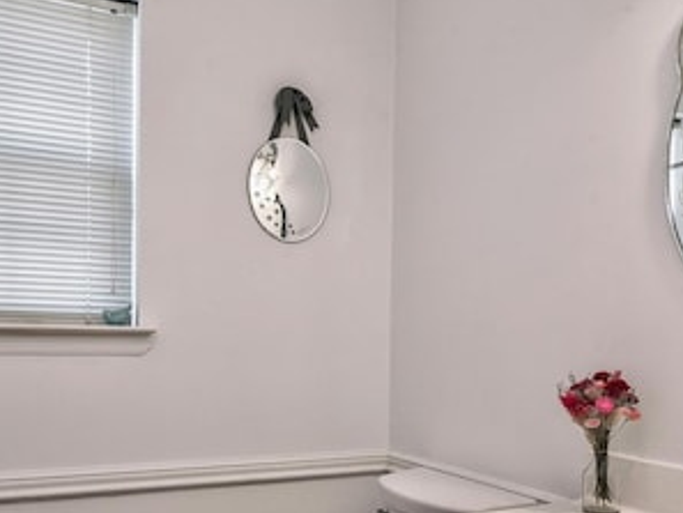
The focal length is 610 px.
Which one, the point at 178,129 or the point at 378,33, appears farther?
the point at 378,33

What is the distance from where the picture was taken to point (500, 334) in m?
1.63

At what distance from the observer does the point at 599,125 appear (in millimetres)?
1430

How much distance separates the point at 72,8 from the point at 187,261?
80 cm

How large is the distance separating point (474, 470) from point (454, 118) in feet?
3.35

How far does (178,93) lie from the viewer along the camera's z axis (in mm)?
1876

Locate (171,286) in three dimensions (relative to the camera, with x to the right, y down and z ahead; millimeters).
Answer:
(-508, 95, 1797)

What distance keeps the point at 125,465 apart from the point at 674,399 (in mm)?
1392

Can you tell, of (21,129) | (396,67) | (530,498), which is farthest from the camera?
(396,67)

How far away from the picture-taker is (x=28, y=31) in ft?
5.83

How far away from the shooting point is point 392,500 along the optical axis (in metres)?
1.68

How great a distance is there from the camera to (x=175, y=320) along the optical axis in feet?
5.88

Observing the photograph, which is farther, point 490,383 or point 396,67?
point 396,67

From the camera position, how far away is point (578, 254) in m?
1.44

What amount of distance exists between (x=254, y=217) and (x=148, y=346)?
512 millimetres

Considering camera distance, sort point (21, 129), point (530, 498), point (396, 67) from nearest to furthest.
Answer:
point (530, 498) < point (21, 129) < point (396, 67)

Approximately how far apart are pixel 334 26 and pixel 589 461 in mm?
1560

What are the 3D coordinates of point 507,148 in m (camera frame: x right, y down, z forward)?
(0.43, -0.27, 1.69)

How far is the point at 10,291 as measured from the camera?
1667 millimetres

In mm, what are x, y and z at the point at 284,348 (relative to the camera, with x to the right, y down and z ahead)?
(-189, 302, 1944)

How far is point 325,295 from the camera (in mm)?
2031

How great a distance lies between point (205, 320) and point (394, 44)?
1.16 m
